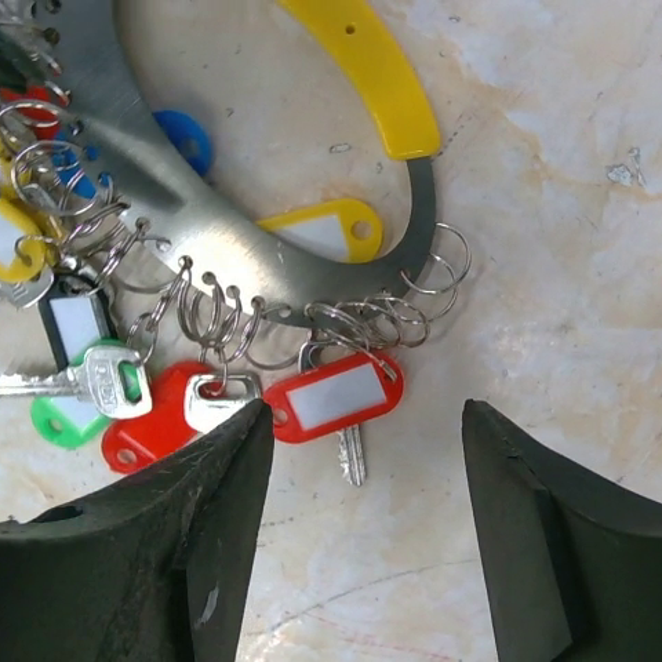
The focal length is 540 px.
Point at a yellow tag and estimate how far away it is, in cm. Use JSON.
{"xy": [339, 231], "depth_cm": 16.7}
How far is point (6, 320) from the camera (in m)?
0.177
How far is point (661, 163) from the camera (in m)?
0.164
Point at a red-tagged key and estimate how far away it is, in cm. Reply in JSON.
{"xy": [349, 392], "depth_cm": 17.7}
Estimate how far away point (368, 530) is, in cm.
19.0
